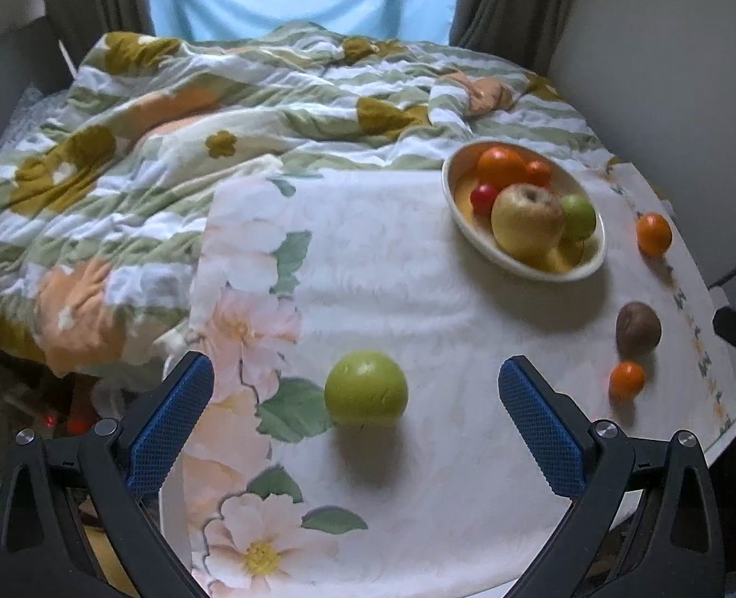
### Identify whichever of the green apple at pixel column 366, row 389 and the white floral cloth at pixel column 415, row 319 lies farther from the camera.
white floral cloth

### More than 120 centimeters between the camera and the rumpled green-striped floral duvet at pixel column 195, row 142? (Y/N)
N

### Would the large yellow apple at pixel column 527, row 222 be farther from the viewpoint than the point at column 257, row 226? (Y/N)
N

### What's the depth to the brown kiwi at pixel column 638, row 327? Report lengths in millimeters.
249

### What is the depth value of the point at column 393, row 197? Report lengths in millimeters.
340

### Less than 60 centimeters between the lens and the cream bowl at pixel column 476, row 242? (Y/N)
Y

